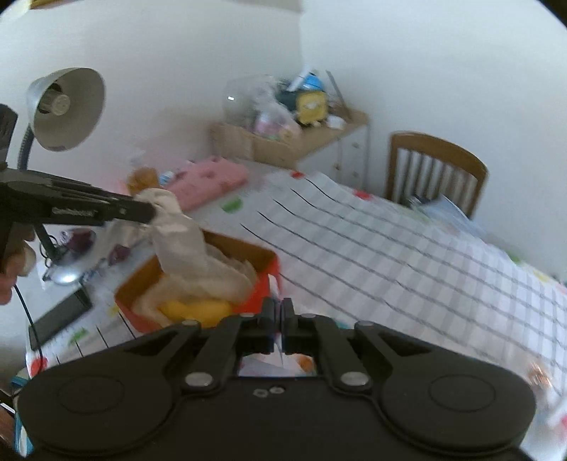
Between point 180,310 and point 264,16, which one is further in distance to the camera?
point 264,16

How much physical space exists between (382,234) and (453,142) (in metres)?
0.786

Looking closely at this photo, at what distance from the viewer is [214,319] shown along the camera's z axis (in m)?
0.314

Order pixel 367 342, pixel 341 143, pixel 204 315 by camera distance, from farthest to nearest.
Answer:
pixel 341 143 > pixel 204 315 > pixel 367 342

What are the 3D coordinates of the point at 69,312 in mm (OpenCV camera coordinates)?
(-383, 131, 363)

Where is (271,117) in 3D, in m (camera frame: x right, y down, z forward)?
(-0.019, -0.396, 0.776)

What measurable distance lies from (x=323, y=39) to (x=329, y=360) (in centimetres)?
133.3

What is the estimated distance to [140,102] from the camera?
2.042ft

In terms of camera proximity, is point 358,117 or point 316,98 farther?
point 358,117

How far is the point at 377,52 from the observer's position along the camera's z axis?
85.8 cm

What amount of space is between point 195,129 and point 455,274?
85.7 cm

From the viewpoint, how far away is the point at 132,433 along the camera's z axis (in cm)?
3.4

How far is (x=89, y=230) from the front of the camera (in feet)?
1.547

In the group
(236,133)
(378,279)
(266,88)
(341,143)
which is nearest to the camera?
(378,279)

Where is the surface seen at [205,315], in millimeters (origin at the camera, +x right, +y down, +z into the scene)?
(-92, 94, 318)

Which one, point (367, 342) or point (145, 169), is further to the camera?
point (145, 169)

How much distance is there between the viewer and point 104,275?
444 millimetres

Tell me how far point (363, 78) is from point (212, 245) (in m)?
1.034

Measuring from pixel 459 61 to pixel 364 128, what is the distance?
0.553 m

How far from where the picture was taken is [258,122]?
0.775 metres

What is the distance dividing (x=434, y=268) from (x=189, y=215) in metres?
0.520

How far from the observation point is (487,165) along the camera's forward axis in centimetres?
82.0

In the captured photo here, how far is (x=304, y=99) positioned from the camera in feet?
2.963
